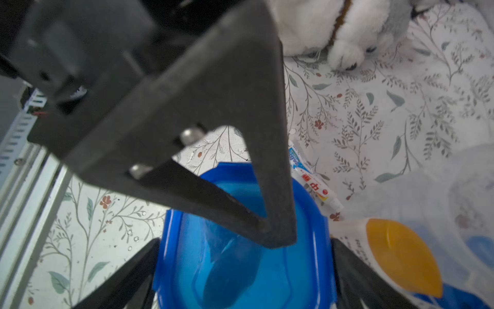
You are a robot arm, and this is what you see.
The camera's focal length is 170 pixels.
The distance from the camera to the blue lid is 9 cm.
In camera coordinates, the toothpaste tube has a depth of 23 cm.
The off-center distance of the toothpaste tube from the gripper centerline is 7 cm right.
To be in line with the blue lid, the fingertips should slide 2 cm right.
